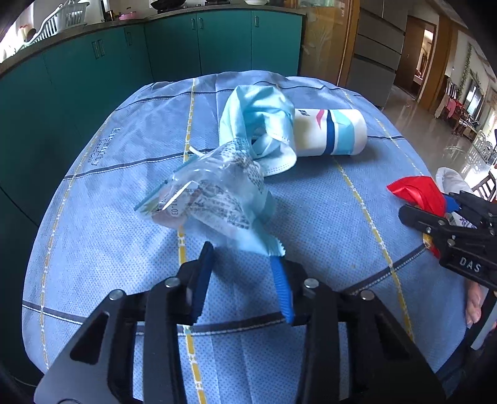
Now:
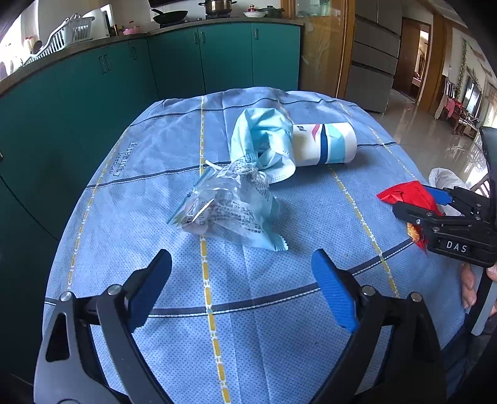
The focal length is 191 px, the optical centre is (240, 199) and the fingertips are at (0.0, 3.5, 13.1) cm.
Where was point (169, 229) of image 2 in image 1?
[144, 229]
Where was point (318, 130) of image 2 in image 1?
[323, 116]
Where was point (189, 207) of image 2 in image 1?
[163, 194]
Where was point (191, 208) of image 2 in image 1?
[165, 195]
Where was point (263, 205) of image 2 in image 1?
[255, 197]
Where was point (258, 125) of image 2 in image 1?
[253, 105]
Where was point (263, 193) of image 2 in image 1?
[256, 183]
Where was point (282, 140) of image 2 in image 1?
[281, 124]
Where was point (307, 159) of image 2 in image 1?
[310, 149]
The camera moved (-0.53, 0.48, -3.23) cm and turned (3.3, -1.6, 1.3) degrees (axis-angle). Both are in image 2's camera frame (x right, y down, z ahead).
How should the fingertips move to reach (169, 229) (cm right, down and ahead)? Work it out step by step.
In image 1: (144, 229)
Lens distortion: too large to triangulate
Estimated depth ~ 16.8 cm
Right of the camera ~ -6.6 cm
Down from the camera ~ 2.8 cm
Offset = (right, down, depth) - fingertips = (-6.6, 2.8, 16.8) - (0.0, 3.5, 13.1) = (-6.6, -0.7, 3.7) cm
Would closing now pinch that exact spot? no
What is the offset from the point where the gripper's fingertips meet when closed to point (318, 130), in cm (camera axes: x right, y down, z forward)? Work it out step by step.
In image 1: (323, 116)
Lens distortion: too large to triangulate
Estimated depth ~ 18.7 cm
Right of the camera ~ 8.5 cm
Down from the camera ~ -7.5 cm
Offset = (right, down, depth) - fingertips = (8.5, -7.5, 18.7) - (0.0, 3.5, 13.1) = (8.5, -11.0, 5.6) cm
Would closing now pinch that exact spot? no
